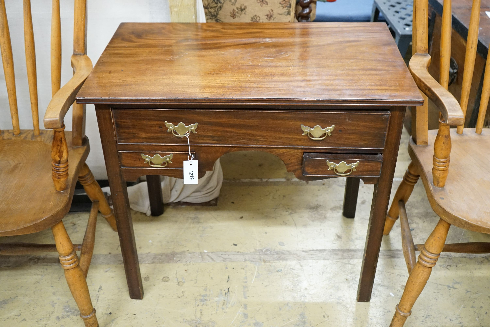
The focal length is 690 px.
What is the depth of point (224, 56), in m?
1.726
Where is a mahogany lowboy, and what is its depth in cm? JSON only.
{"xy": [253, 109], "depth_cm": 158.9}
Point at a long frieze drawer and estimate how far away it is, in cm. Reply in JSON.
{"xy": [253, 128], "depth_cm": 161.6}
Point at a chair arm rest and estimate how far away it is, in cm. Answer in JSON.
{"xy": [67, 92], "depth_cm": 162.1}
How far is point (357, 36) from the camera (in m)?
1.804
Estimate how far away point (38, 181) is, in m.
1.736
